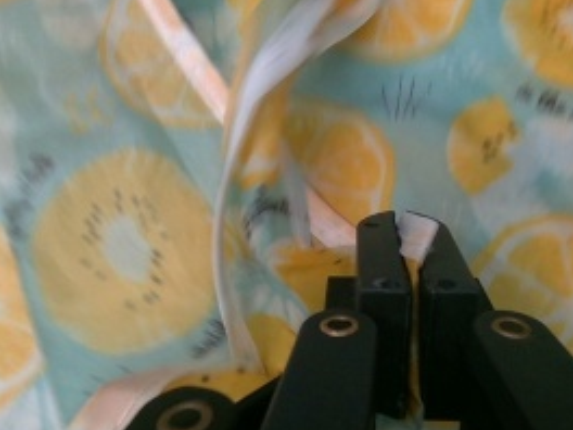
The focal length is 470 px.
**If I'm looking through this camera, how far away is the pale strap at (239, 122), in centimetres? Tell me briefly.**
Looking through the camera, the pale strap at (239, 122) is about 11.2 centimetres away.

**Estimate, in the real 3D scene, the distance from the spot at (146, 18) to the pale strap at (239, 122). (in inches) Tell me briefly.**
The distance of the spot at (146, 18) from the pale strap at (239, 122) is about 2.6 inches.

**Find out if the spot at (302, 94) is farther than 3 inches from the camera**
yes

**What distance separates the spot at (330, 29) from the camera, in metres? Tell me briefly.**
The camera is separated from the spot at (330, 29) by 0.124 metres.

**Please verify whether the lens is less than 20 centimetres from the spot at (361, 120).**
yes

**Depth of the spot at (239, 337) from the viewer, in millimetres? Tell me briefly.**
The spot at (239, 337) appears at a camera distance of 106 millimetres.

